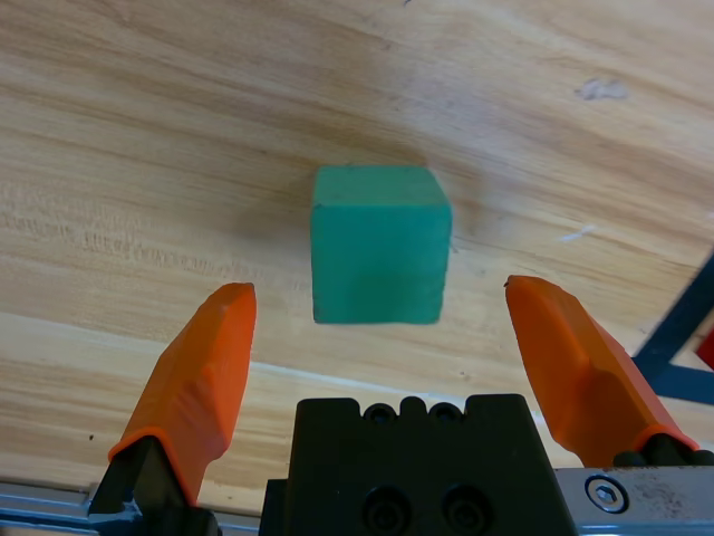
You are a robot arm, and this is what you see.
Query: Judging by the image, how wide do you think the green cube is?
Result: 4.0 centimeters
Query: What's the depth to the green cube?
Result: 12.9 centimeters
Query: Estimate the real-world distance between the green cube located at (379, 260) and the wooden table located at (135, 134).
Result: 9.5 centimeters
